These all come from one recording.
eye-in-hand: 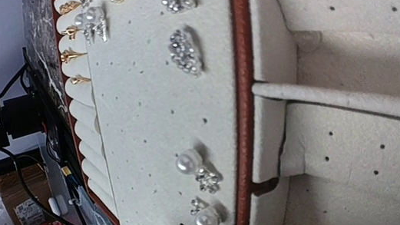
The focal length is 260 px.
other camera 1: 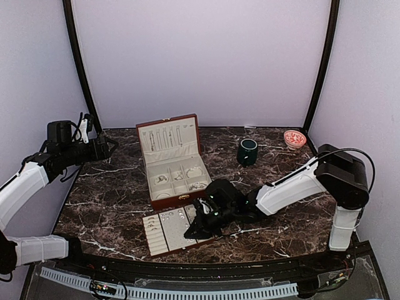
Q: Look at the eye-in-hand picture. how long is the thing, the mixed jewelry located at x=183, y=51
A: 0.5 inches
